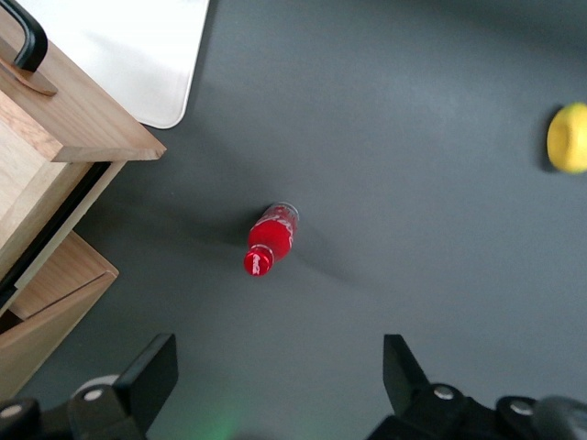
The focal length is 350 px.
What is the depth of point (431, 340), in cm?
56.6
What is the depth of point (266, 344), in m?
0.59
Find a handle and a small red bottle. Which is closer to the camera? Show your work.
Handle: at (29, 59), depth ≈ 24.5 cm
Small red bottle: at (271, 233), depth ≈ 40.9 cm
Compare the depths: 24.5 < 40.9
Closer to the camera: handle
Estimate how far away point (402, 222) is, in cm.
52.3
